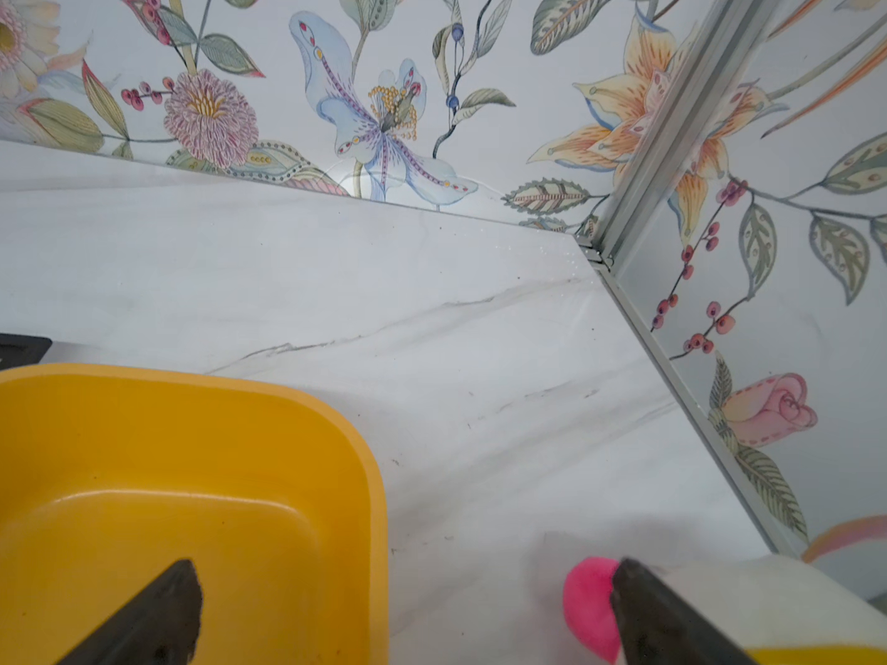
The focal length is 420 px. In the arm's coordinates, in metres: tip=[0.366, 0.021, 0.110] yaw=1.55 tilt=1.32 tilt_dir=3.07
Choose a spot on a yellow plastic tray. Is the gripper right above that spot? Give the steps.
Yellow plastic tray: at (19, 499)
Spot straight below the gripper: (375, 634)
Gap right in the image ~ -0.140 m
Gap up in the image ~ 0.054 m
Image right, in the arm's axes = (cos(yaw), sin(yaw)) = (cos(1.55), sin(1.55)) = (0.021, 1.000)
Image up, in the arm's axes = (-sin(yaw), cos(yaw)) = (-1.000, 0.021)
Move = gap right * image right + gap up * image up = -0.140 * (0.021, 1.000) + 0.054 * (-1.000, 0.021) = (-0.057, -0.139) m
Target = tip + move = (0.366, 0.021) + (-0.057, -0.139) = (0.309, -0.118) m
Distance to move = sqrt((-0.057)**2 + (-0.139)**2) = 0.150 m
Lined up (within 0.02 m)? 0.150 >= 0.02, so no
